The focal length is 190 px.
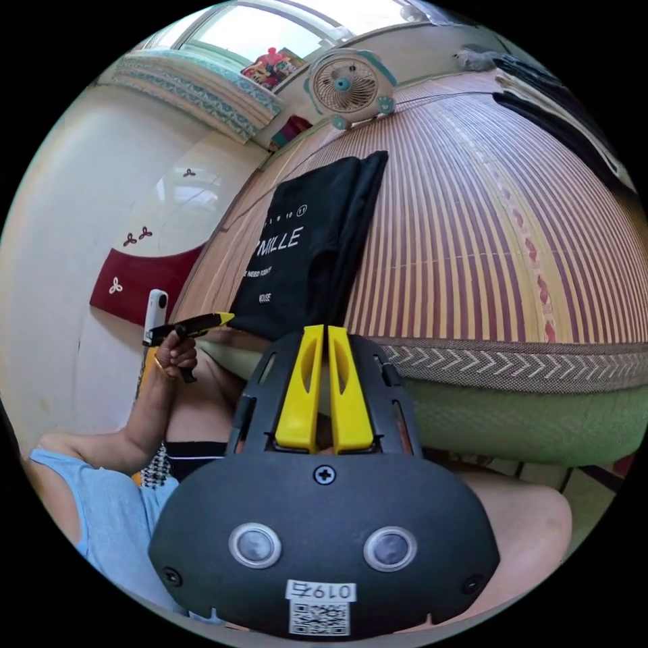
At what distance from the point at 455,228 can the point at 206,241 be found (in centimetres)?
206.4

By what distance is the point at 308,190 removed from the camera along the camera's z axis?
0.49 m

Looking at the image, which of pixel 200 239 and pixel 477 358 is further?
pixel 200 239

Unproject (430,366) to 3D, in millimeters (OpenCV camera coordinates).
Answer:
(128, 47, 211)

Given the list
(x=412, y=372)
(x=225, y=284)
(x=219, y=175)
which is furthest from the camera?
(x=219, y=175)

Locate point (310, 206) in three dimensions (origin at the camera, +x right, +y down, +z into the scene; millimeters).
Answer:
(-42, -327, 457)

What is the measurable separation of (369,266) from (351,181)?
26.0 centimetres

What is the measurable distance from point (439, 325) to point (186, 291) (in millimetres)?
1933

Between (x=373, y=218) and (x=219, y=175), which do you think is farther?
(x=219, y=175)

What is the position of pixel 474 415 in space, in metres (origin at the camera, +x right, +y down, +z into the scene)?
(0.177, 0.105, 0.172)

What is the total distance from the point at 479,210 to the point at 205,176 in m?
2.56

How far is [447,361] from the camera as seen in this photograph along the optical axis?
0.646 ft

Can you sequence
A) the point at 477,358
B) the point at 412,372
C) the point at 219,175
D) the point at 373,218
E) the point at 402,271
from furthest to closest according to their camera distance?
the point at 219,175, the point at 373,218, the point at 402,271, the point at 412,372, the point at 477,358

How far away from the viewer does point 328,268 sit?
336 millimetres

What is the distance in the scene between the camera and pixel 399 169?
1.145 feet

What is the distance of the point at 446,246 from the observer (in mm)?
235

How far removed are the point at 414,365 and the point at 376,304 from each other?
11.2 cm

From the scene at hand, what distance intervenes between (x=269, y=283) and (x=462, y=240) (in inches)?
16.33

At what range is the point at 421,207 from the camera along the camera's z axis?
28.1 centimetres

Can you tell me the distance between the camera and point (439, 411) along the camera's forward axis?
21.0cm

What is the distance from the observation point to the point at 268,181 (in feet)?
4.29

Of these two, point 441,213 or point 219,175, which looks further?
point 219,175

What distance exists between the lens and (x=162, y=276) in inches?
51.49
